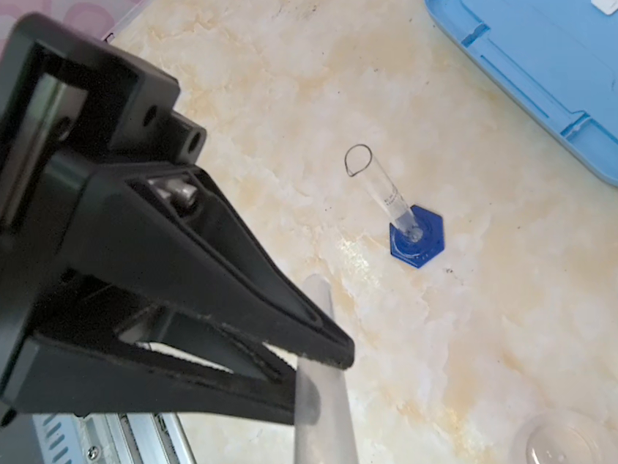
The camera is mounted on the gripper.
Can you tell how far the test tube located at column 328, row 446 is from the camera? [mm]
116 mm
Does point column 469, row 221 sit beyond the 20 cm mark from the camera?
Yes
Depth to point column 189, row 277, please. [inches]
4.8 in
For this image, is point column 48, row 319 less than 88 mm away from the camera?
No
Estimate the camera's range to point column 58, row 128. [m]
0.120 m
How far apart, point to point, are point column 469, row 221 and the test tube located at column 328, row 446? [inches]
10.1 in
